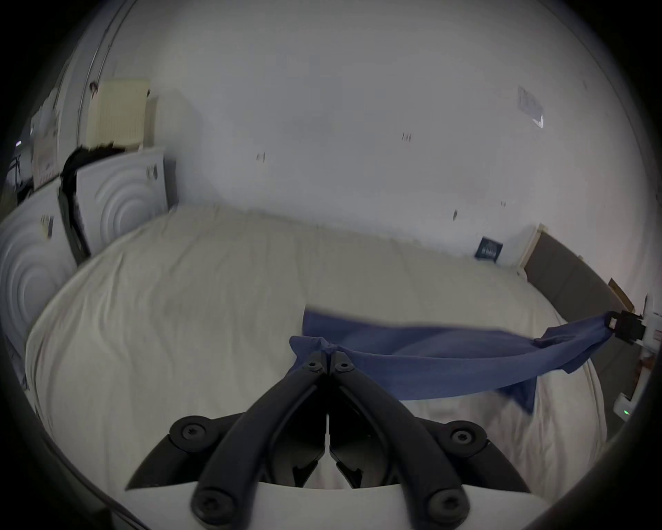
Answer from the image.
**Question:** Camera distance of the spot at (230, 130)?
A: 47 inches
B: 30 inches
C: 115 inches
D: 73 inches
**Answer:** B

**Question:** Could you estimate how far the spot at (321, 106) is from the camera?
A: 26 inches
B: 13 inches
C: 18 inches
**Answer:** A

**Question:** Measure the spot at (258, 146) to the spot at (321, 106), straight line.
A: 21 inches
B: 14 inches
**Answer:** B

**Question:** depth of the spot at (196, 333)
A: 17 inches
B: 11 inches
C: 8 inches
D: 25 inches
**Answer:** B

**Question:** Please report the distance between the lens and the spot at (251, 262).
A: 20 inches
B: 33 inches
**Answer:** A

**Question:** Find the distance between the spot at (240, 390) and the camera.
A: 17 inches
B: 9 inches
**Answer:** B

